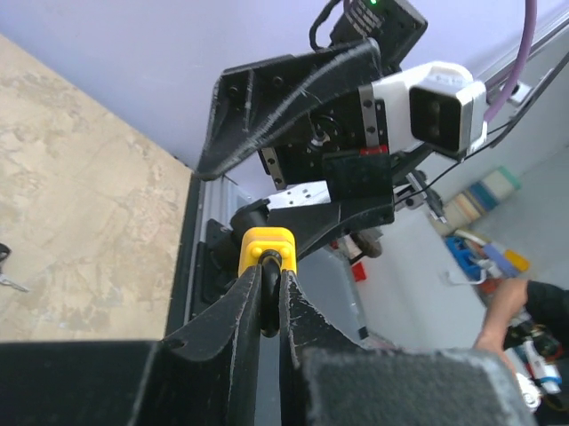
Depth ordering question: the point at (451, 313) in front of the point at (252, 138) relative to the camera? Nope.
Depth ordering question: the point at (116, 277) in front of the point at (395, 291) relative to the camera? Yep.
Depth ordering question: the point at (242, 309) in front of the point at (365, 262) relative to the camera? Yep.
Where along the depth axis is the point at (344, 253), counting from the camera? 1.199 metres.
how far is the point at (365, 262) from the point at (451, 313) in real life 0.806 metres.
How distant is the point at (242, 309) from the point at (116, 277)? 0.432 metres.
